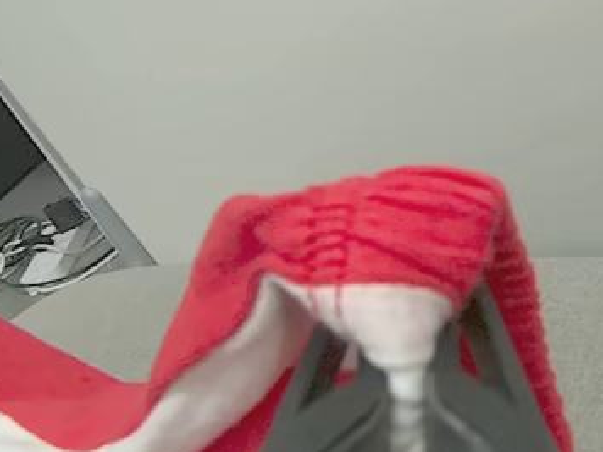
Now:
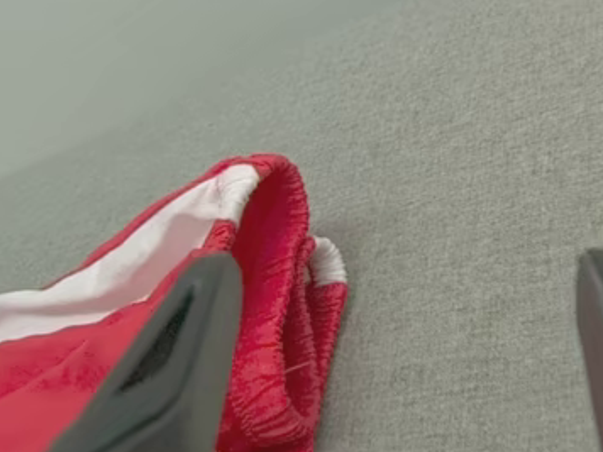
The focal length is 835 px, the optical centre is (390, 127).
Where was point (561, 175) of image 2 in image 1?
out of view
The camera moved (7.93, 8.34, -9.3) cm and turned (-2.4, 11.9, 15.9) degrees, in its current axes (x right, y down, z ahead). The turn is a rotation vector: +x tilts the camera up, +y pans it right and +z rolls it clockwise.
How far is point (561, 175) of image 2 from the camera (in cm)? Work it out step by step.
Same point in image 1: out of view, so can't triangulate
Depth by eye ≈ 26.8 cm
